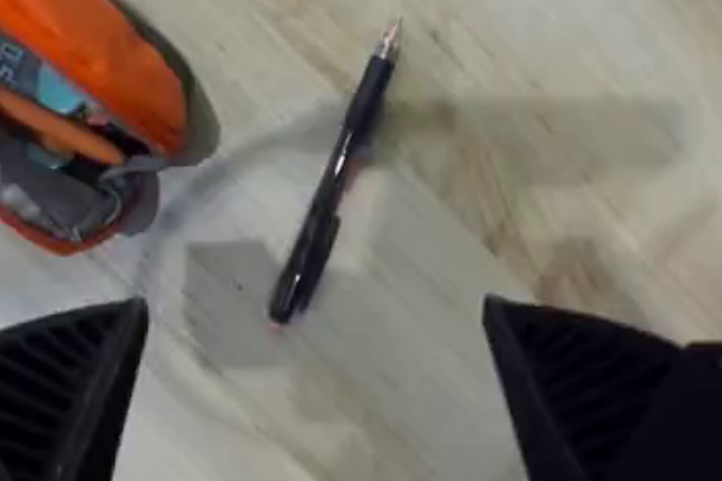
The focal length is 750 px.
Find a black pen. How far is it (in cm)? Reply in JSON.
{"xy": [311, 247], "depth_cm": 33.8}
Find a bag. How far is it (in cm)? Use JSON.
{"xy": [29, 89], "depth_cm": 30.0}
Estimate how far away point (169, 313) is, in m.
0.355
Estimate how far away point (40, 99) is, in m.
0.301
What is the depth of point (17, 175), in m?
0.274
